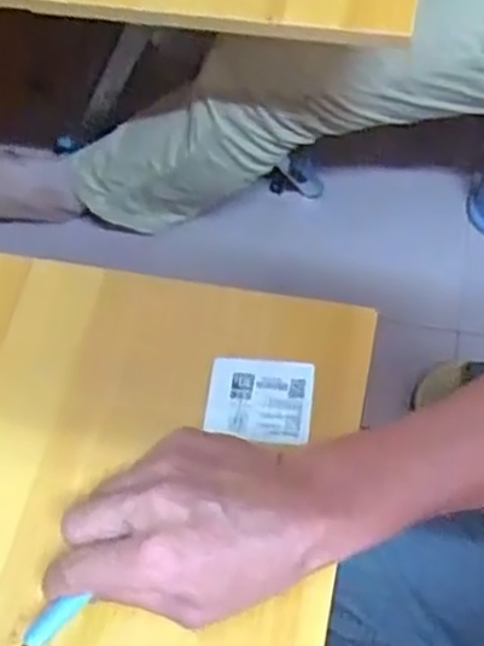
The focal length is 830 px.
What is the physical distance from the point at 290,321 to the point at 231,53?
1.060ft

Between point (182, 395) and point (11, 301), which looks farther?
point (11, 301)

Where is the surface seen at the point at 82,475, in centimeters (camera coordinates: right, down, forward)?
(-8.6, 8.3, 47.1)

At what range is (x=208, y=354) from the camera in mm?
497

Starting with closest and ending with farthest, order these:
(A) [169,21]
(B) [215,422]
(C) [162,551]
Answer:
(C) [162,551] < (B) [215,422] < (A) [169,21]

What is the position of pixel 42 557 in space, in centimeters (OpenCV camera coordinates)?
(-10.3, 12.2, 45.4)

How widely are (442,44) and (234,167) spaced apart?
0.27 metres

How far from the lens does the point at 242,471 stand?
40.9 centimetres

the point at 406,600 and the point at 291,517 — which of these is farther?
the point at 406,600

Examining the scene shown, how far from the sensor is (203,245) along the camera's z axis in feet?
3.70

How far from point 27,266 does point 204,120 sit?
13.66 inches

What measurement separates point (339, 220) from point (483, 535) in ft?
2.25

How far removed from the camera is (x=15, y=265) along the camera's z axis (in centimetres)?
54.7

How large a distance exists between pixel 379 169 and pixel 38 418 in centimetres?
73.6

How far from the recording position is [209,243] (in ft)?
3.67

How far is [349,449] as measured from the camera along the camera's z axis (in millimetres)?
416

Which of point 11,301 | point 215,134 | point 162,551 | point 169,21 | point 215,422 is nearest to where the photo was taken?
point 162,551

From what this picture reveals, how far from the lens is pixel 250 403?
478 millimetres

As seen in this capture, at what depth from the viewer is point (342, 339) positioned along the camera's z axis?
49.3 cm

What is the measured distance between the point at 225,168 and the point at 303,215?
257mm

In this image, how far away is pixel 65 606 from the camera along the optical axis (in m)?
0.41

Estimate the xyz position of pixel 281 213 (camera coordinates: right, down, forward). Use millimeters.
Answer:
(54, -148, 1115)

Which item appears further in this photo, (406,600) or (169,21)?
(169,21)
